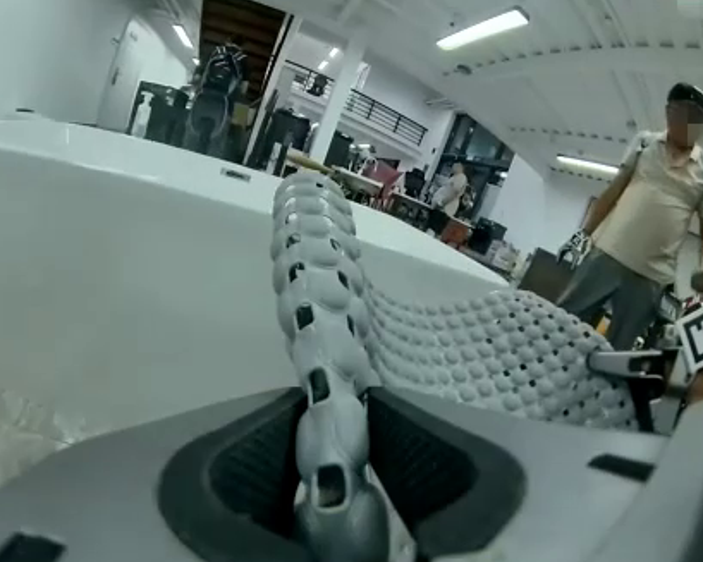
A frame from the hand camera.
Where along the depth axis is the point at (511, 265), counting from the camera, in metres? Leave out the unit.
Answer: 5.40
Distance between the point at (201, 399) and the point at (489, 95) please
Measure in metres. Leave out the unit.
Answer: 4.87
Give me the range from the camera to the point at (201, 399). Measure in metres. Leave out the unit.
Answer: 0.44
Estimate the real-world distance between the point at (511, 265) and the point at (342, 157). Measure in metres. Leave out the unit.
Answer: 4.41
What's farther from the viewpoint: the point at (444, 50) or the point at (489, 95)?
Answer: point at (489, 95)
